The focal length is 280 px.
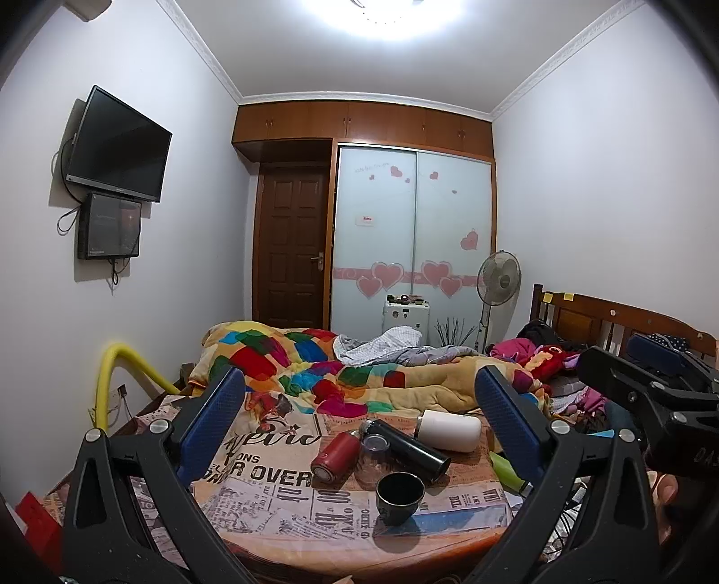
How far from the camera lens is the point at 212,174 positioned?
1.95 meters

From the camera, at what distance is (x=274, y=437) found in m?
0.55

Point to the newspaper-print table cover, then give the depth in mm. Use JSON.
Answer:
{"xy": [269, 494], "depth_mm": 376}

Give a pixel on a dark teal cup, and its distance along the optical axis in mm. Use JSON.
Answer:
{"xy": [400, 497], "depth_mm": 351}

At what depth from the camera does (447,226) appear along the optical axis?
2.37 meters

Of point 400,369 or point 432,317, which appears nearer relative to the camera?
point 400,369

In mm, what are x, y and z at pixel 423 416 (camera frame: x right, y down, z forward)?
(134, 268, 532)

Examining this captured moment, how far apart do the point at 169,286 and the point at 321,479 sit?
1.67m

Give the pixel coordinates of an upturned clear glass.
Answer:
[375, 458]

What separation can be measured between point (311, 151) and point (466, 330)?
2.31m

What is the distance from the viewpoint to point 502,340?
2163 millimetres

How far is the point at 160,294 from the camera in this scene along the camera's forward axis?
1415mm

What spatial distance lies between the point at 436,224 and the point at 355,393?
6.083 ft

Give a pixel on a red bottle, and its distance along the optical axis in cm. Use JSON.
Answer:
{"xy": [334, 454], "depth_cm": 44.2}

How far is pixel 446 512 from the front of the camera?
1.127 feet

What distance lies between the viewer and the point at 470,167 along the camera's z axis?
229.7 cm

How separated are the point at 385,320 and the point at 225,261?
1605 millimetres

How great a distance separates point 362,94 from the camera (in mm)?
2138

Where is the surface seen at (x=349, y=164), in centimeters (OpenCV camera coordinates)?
(-9.7, -112.3, 230.0)

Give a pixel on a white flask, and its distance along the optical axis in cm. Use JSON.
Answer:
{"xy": [447, 429], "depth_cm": 49.8}

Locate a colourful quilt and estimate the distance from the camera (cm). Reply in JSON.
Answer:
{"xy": [336, 373], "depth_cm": 106.6}

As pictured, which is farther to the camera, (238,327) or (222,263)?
(222,263)

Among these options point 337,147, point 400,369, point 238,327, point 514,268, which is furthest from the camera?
point 337,147
